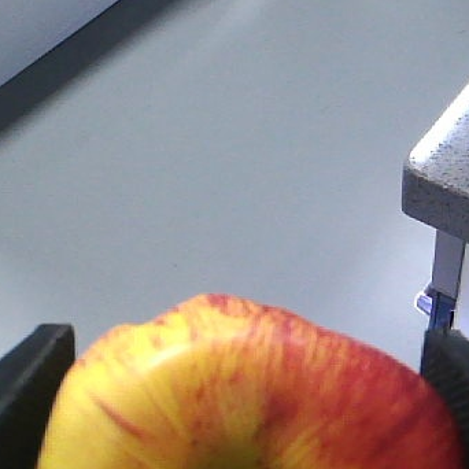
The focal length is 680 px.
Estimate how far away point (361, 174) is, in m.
1.502
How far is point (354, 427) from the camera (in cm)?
8.8
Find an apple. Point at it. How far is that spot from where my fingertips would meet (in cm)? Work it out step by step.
Where the fingertips would meet: at (254, 373), depth ≈ 12.0 cm
Apple: at (228, 427), depth ≈ 8.8 cm
Forward = object depth - fingertip depth = 8.8 - 12.0 = -3.2 cm
Right of the fingertips ≈ -0.3 cm
Down from the fingertips ≈ -0.1 cm
Total distance = √(forward² + right² + down²) = √((-3.2)² + (-0.3)² + (-0.1)²) = 3.2 cm
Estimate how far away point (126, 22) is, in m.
2.027
